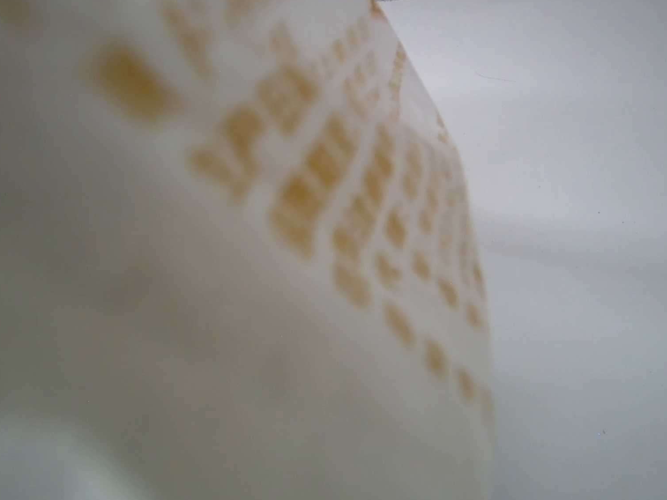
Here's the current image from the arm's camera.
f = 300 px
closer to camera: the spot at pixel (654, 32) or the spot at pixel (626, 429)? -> The spot at pixel (626, 429).
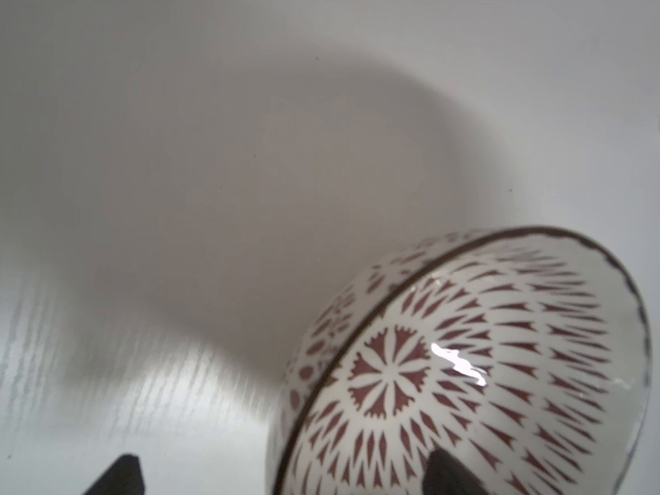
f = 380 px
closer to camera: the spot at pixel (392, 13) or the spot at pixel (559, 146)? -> The spot at pixel (392, 13).
